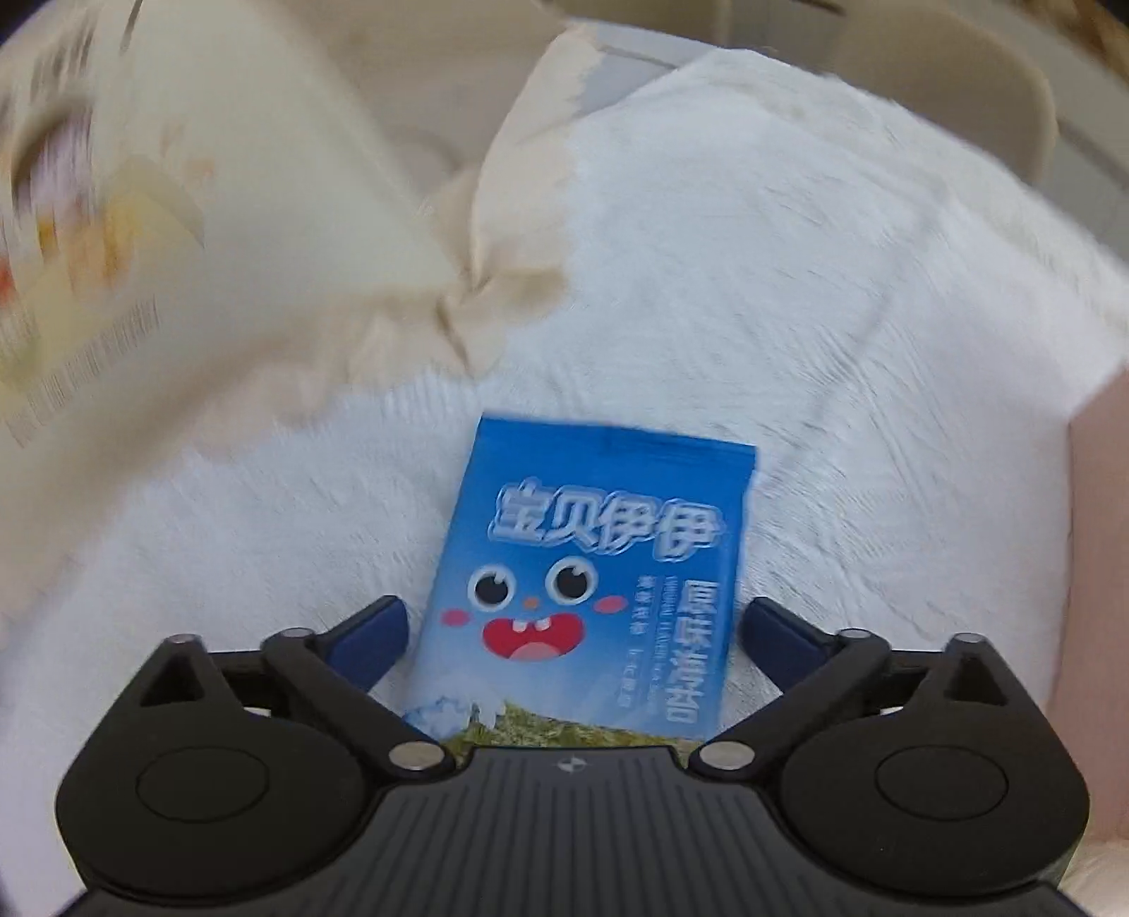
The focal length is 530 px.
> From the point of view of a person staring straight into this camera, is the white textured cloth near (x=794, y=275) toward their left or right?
left
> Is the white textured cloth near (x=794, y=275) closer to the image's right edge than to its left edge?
yes
